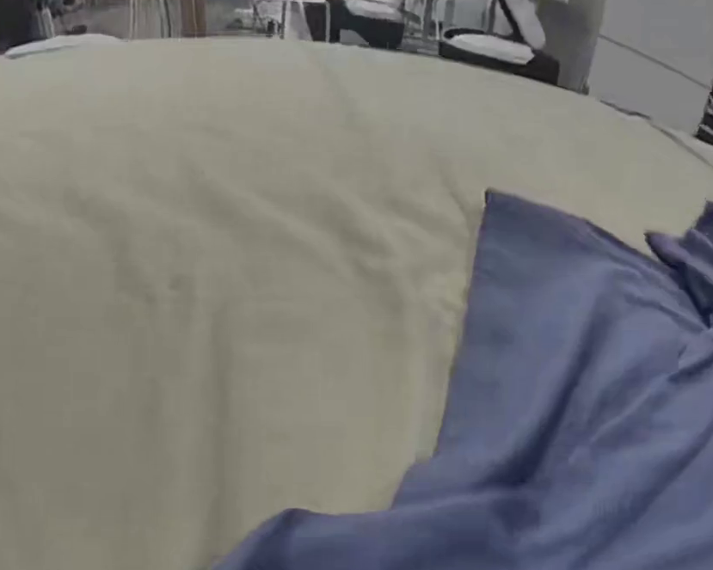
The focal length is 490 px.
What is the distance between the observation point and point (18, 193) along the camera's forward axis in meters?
0.303

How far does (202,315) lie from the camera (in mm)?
230

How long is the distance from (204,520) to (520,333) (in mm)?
188

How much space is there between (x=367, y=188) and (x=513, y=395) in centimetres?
20.6

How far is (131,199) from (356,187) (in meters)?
0.165

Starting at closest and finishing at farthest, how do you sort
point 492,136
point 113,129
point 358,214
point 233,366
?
1. point 233,366
2. point 358,214
3. point 113,129
4. point 492,136

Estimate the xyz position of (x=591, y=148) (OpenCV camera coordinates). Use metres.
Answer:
(0.331, -0.194, 0.636)

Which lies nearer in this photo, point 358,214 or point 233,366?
point 233,366

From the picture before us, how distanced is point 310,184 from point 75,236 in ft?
0.569

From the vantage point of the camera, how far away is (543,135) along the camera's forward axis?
2.026ft

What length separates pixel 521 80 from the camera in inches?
37.21

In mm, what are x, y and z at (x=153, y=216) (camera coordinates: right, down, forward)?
(-127, -48, 296)

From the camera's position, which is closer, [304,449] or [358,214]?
[304,449]

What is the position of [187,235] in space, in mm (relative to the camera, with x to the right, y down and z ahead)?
(-100, -31, 282)

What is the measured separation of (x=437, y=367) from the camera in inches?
9.26

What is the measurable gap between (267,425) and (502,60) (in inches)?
116.64

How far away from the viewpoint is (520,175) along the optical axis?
0.469 meters

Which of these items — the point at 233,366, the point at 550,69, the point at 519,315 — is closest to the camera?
the point at 233,366

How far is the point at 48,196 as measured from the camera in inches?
11.94

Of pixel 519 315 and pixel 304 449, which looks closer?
pixel 304 449

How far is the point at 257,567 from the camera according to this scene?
0.387 feet

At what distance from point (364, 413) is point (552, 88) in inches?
38.70

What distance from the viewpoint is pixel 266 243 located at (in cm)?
29.0
